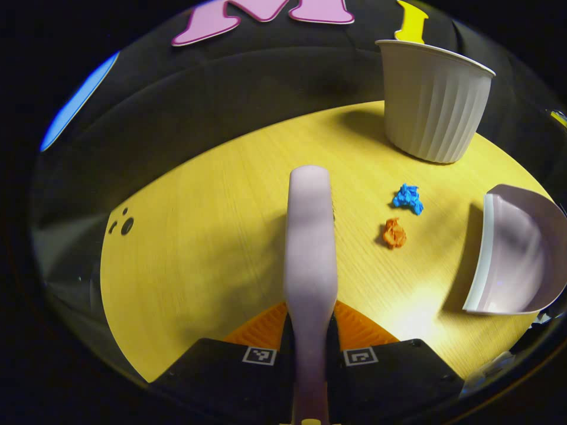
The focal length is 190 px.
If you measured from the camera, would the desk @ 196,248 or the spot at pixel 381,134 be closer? The desk @ 196,248
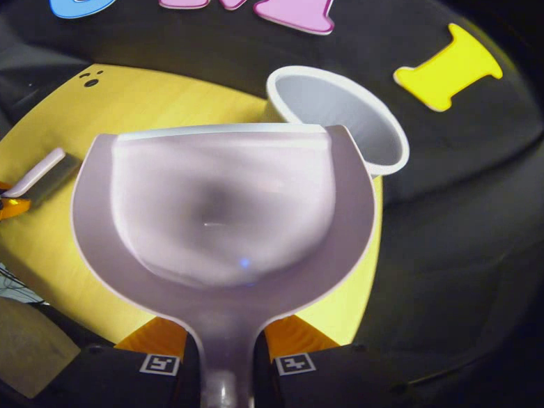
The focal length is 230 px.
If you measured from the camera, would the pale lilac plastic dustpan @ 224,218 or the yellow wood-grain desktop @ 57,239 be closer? The pale lilac plastic dustpan
